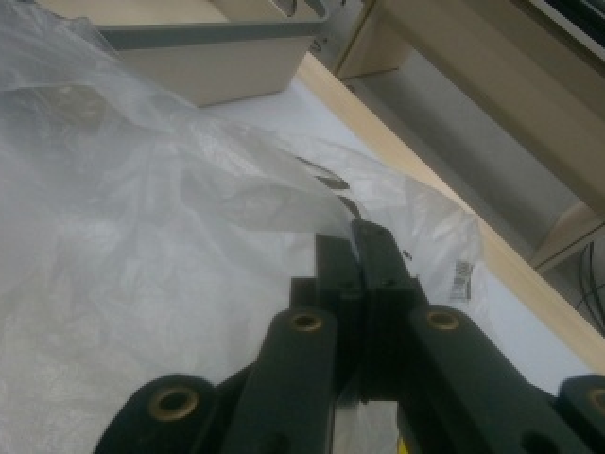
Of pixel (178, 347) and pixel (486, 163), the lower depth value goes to pixel (178, 347).
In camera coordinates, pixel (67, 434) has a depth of 20 cm.
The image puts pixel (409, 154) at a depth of 50 cm.
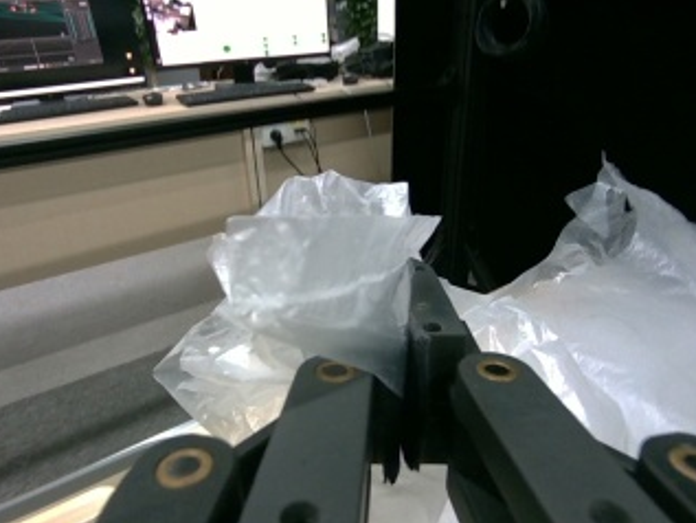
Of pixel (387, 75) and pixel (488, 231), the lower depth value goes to pixel (488, 231).
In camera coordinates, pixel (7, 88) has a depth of 144 cm.
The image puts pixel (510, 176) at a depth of 135 cm.
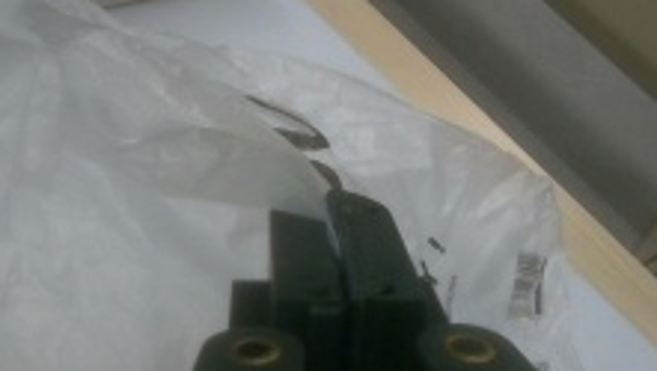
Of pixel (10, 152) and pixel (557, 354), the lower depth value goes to pixel (10, 152).
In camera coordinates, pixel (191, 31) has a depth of 39 cm.
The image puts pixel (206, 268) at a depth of 28 cm.
